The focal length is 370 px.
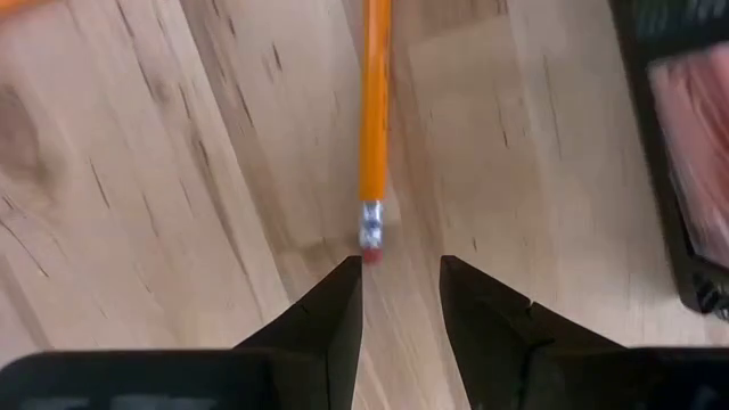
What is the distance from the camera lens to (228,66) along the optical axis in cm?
10.6

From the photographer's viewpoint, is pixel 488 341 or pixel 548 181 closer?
pixel 488 341

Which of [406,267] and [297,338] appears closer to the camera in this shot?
[297,338]

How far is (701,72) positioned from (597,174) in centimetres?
3.5

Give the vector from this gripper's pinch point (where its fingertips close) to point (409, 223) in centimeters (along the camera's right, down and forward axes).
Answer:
(0.1, -1.3, 0.7)

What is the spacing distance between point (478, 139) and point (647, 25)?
0.05m

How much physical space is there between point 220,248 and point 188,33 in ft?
0.21

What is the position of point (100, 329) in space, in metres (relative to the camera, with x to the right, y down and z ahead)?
(-0.094, 0.043, 0.127)

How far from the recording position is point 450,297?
9.4cm

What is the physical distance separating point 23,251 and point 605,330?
195 millimetres

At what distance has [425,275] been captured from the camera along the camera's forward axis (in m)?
0.12

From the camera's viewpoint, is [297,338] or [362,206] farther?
[362,206]

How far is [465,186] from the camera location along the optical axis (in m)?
0.11

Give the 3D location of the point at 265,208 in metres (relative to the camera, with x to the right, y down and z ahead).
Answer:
(-0.033, 0.001, 0.115)

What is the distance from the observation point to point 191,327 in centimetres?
12.6

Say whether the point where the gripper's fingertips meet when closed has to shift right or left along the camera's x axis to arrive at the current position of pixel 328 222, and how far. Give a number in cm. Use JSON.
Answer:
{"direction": "left", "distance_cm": 2.4}

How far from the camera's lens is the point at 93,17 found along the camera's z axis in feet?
0.34

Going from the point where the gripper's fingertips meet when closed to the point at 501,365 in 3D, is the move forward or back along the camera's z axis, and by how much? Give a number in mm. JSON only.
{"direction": "back", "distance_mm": 41}

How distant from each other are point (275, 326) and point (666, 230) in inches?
4.72

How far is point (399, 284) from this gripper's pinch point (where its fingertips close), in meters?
0.01

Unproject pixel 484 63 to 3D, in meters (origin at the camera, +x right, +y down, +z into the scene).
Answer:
(0.032, -0.040, 0.104)

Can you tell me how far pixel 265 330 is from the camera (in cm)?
6.3

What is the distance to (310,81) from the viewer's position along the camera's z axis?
106 mm

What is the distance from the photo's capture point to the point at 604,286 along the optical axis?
0.392ft

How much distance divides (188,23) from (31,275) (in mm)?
99
